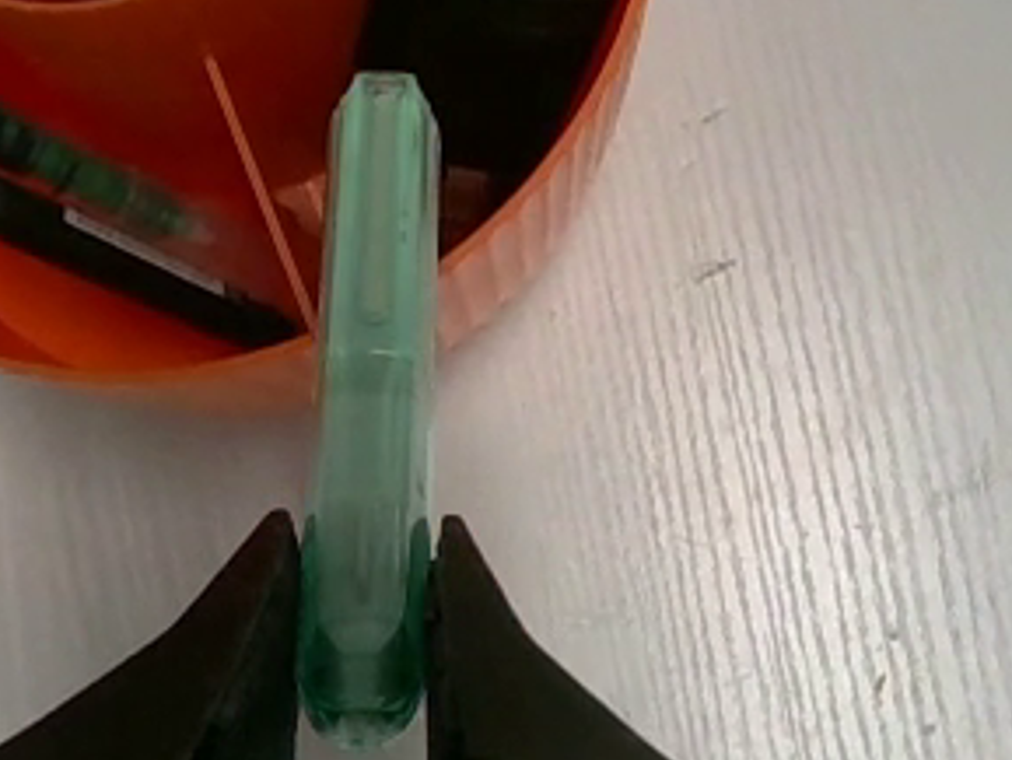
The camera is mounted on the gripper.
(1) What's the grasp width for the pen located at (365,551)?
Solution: 1.1 centimetres
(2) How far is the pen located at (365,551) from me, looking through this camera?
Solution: 13.4 centimetres
